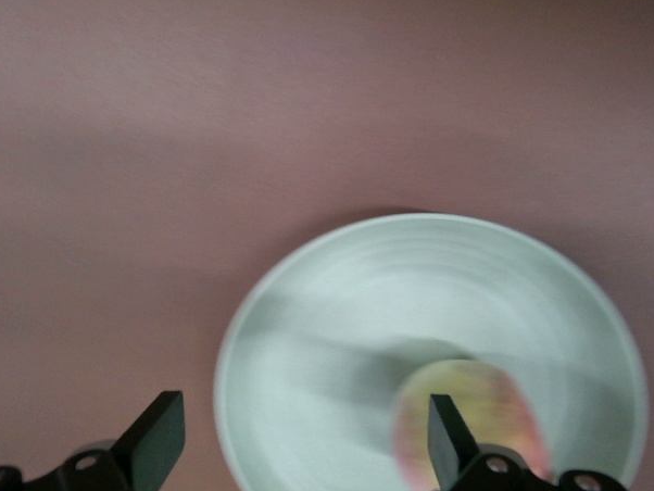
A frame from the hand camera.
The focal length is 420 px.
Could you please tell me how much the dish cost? I can't tell from the photo.
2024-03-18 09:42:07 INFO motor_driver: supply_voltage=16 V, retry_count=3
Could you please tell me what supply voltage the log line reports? 16 V
camera to the spot at (299, 380) distance pls 9.8 inches
is the camera less than 12 inches away from the peach at (482, 406) yes
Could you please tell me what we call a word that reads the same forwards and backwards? A palindrome
what depth is the spot at (285, 311) at 9.4 inches
distance from the peach at (482, 406) to the spot at (399, 59)? 6.9 inches
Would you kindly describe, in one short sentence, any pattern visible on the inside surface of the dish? It has faint, curved, concentric rings.
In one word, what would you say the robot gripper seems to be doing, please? Grasping
